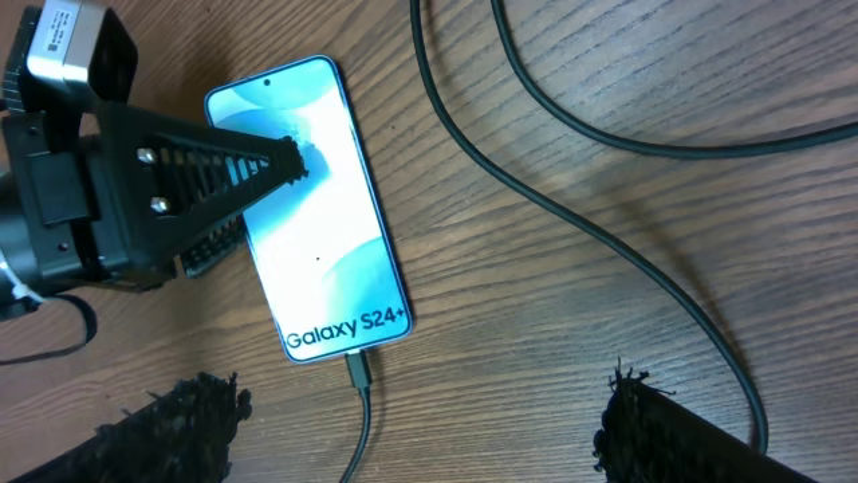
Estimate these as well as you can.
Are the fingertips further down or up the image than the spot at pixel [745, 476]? Up.
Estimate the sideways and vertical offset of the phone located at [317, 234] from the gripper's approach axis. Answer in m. Left: 0.062 m, down: 0.029 m.
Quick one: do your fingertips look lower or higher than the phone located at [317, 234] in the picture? Lower.
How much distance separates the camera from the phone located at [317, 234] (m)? 0.247 m.
